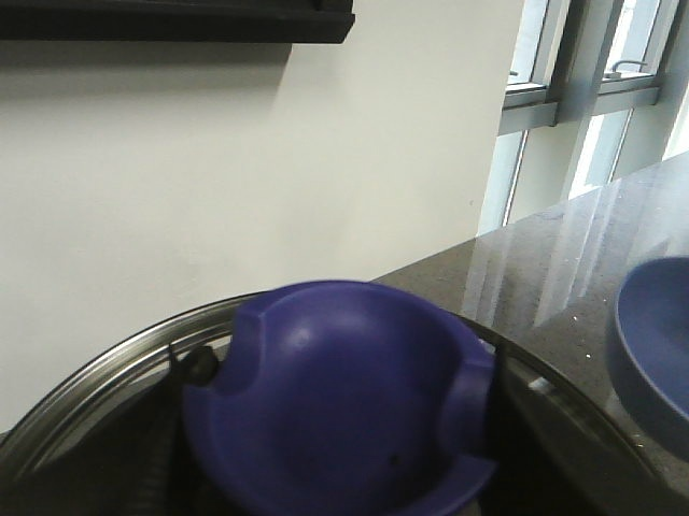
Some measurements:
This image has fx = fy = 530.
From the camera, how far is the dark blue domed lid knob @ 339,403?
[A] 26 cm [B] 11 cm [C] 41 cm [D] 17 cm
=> [B]
